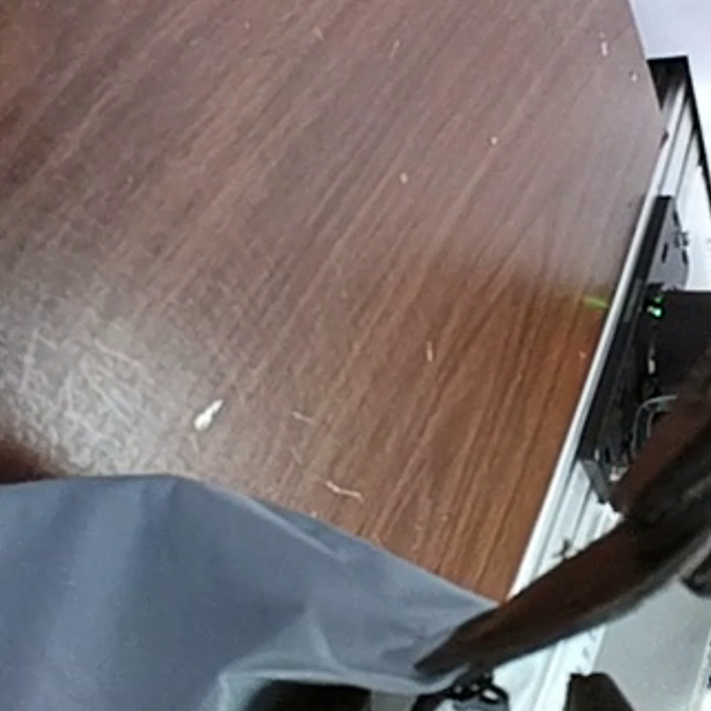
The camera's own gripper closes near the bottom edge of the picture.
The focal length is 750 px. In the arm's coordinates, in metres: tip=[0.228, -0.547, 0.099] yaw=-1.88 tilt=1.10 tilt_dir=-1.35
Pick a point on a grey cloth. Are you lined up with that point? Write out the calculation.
Grey cloth: at (83, 643)
Spot straight below the gripper: (104, 578)
Offset right in the image ≈ -0.033 m
Offset up in the image ≈ 0.008 m, ignoring height (the point only appears below the landing spot because of the viewpoint)
Image right, in the arm's axes = (cos(yaw), sin(yaw)) = (cos(-1.88), sin(-1.88)) = (-0.304, -0.953)
Image up, in the arm's axes = (-sin(yaw), cos(yaw)) = (0.953, -0.304)
Move = offset right × image right + offset up × image up = -0.033 × (-0.304, -0.953) + 0.008 × (0.953, -0.304) = (0.018, 0.029) m
New position = tip + move = (0.228, -0.547) + (0.018, 0.029) = (0.246, -0.518) m
Distance to move = √(0.018² + 0.029²) = 0.034 m
Lined up (within 0.02 m)? 0.034 ≥ 0.02, so no
